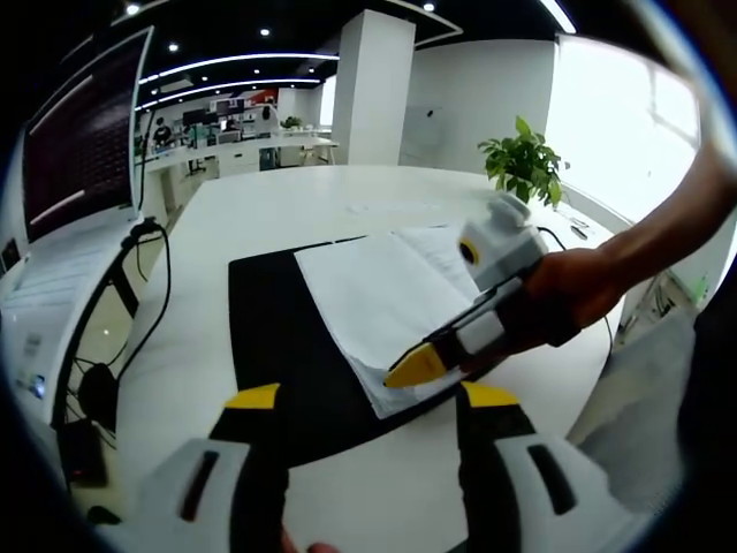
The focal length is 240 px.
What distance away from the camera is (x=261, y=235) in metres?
0.428

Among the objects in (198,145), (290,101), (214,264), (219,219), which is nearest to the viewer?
(214,264)

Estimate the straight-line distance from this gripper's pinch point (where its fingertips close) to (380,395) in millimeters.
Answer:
100

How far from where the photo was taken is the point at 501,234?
0.593ft

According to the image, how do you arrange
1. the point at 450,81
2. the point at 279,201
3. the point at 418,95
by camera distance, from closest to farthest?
the point at 279,201 < the point at 450,81 < the point at 418,95

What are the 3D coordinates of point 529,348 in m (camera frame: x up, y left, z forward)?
(-0.065, -0.143, 0.179)

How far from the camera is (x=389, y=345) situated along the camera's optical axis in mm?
250

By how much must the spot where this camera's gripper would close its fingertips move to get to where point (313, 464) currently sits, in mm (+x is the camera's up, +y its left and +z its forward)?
(-89, 49, 28)

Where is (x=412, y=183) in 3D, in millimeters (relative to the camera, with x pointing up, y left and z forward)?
(355, -159, 870)

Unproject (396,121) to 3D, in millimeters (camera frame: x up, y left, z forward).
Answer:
(1960, -322, 2605)

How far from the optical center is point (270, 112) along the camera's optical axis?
3321 mm

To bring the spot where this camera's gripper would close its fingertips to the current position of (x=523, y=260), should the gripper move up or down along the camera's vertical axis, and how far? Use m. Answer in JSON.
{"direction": "up", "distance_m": 0.072}

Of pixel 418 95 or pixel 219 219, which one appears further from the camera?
pixel 418 95

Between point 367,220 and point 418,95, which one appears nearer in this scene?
point 367,220

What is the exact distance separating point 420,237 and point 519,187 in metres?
0.614

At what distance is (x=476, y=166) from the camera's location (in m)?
2.521

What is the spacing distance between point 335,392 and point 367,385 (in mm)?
31

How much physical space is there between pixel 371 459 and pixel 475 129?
318.1cm

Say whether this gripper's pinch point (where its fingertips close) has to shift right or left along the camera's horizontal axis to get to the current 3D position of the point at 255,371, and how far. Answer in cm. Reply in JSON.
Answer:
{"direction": "left", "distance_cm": 11.8}

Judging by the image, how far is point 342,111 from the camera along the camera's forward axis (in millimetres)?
2457

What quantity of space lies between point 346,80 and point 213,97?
4836 mm

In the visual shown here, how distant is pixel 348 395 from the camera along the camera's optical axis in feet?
0.658

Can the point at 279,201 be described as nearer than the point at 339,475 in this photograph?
No

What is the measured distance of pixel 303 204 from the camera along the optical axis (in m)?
0.578

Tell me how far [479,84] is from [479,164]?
1092 mm

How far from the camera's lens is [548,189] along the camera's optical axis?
30.23 inches

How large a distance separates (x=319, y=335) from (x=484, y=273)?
0.587ft
